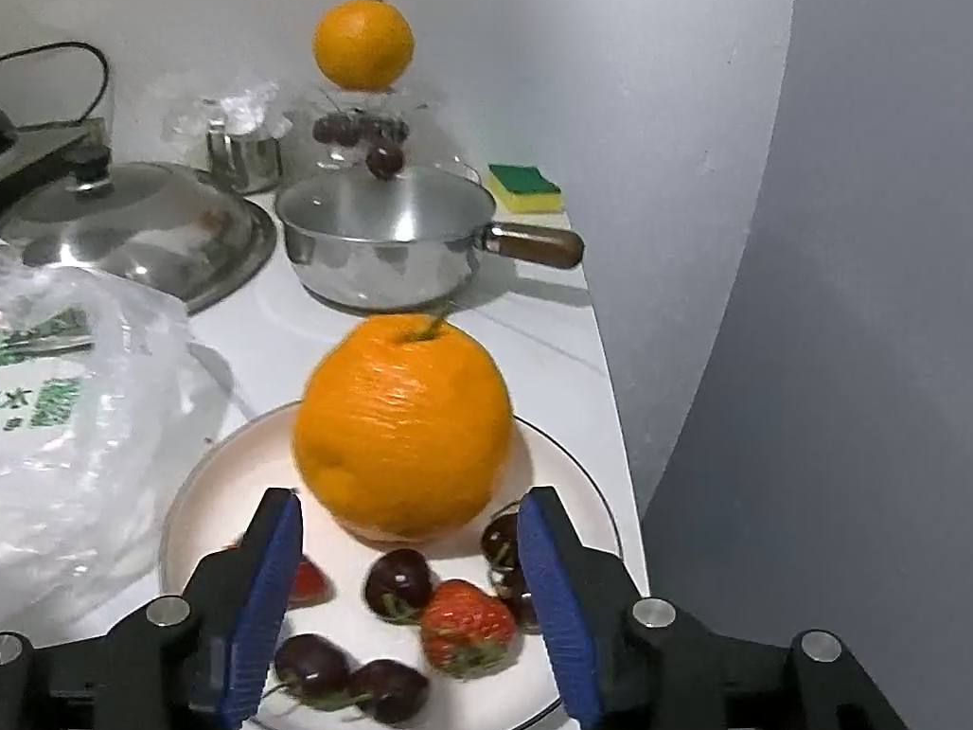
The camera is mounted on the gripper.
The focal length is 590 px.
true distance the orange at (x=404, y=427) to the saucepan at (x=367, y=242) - 198 millimeters.
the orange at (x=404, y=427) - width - 84 millimeters.
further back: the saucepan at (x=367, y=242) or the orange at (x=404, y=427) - The saucepan.
